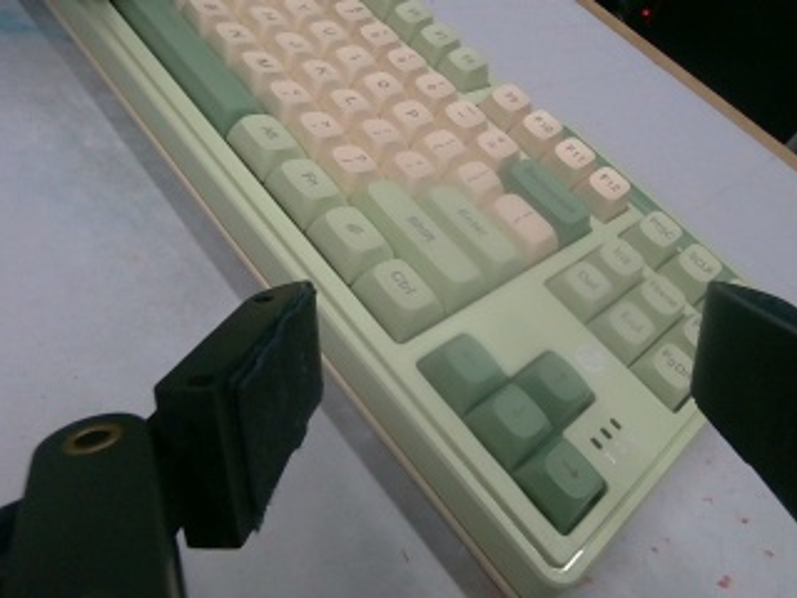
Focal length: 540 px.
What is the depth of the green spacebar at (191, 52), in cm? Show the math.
Real size ≈ 1.5 cm
Opposite edges: (170, 70), (203, 43)
Apparent size = √((203 − 170)² + (70 − 43)²) = 43 px
Distance from the camera = focal length × real size ÷ apparent size = 540 × 1.5 ÷ 43 = 18.8 cm
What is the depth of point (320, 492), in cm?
13.9
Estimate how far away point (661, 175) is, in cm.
31.6
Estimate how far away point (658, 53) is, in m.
0.514
